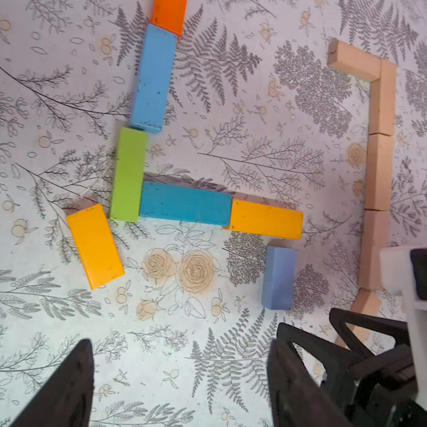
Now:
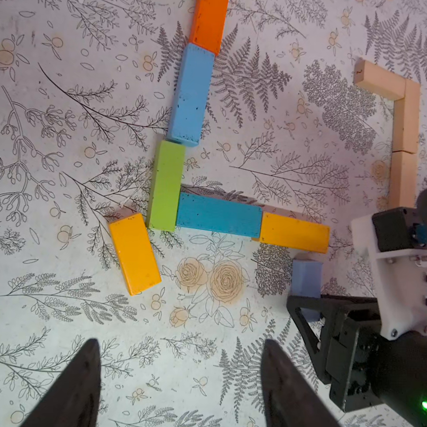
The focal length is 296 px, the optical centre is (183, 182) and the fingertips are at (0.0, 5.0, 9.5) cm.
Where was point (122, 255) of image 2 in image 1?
[83, 248]
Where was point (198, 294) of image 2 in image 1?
[166, 286]
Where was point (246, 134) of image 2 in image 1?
[214, 120]
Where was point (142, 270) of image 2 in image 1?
[105, 262]
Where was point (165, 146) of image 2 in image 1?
[127, 134]
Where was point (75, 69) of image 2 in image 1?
[25, 53]
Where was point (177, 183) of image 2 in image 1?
[140, 172]
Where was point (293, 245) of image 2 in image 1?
[266, 233]
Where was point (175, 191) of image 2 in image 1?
[138, 180]
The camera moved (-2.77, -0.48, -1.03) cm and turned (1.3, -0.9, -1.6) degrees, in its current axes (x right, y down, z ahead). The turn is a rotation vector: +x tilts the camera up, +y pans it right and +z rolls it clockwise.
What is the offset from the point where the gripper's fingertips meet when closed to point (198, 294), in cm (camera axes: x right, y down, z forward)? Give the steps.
Same point in image 1: (166, 286)
Lens distortion: small
Corrected for the turn = (166, 286) rotated by (-1.3, 0.9, 1.6) degrees = (168, 293)
Parallax in x = 168 - 198 = -30 px
Pixels from centre = 168 - 183 = -15 px
Depth = (focal length · move right - pixels from centre · move ahead) / parallax = (296 · (-2.77) - (-15) · (-1.03)) / (-30) = (-819.92 - 15.45) / (-30) = -835.37 / (-30) = 27.8 cm
Right of the camera ≈ 1.4 cm
Down from the camera ≈ 9.9 cm
From the fingertips = (right, down, depth) - fingertips = (1.4, 9.9, 27.8) - (0.0, 5.0, 9.5) = (1.4, 4.9, 18.3) cm
Between the fingers? no
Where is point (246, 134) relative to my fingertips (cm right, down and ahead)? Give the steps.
Same point in image 1: (214, 120)
Lens distortion: small
Corrected for the turn = (214, 120) rotated by (-1.3, 0.9, 1.6) degrees = (220, 128)
Parallax in x = 220 - 246 = -26 px
Pixels from centre = 220 - 183 = 37 px
Depth = (focal length · move right - pixels from centre · move ahead) / parallax = (296 · (-2.77) - 37 · (-1.03)) / (-26) = (-819.92 - (-38.11)) / (-26) = -781.81 / (-26) = 30.1 cm
Right of the camera ≈ 6.4 cm
Down from the camera ≈ -4.5 cm
From the fingertips = (right, down, depth) - fingertips = (6.4, -4.5, 30.1) - (0.0, 5.0, 9.5) = (6.4, -9.5, 20.6) cm
Between the fingers? no
